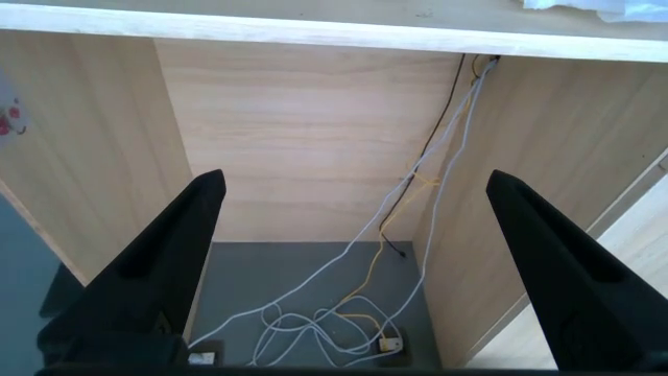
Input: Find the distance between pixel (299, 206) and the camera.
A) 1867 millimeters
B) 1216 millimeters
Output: B)
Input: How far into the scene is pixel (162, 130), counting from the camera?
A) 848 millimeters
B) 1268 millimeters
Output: A)
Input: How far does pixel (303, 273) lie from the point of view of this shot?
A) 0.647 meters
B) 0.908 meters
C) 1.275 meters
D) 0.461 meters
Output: C)
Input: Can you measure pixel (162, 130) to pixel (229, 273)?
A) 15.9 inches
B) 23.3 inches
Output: B)
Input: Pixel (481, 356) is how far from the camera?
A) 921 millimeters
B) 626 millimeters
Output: A)
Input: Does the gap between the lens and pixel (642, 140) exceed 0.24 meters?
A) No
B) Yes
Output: B)
